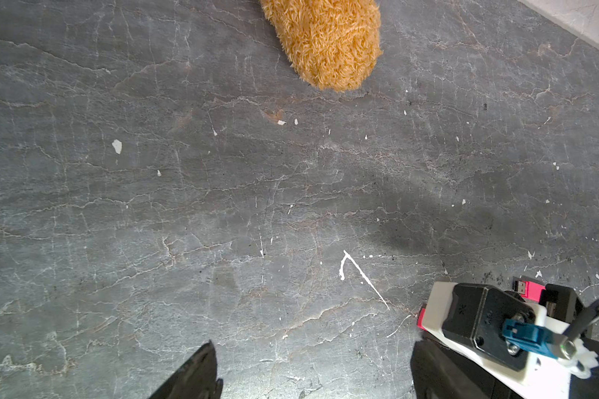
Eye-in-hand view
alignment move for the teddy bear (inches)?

Right: 0.2 in; up: 4.3 in.

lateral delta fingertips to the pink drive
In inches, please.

Right: 9.6 in.

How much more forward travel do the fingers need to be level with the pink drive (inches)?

6.3 in.

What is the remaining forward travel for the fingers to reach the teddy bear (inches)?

5.8 in.

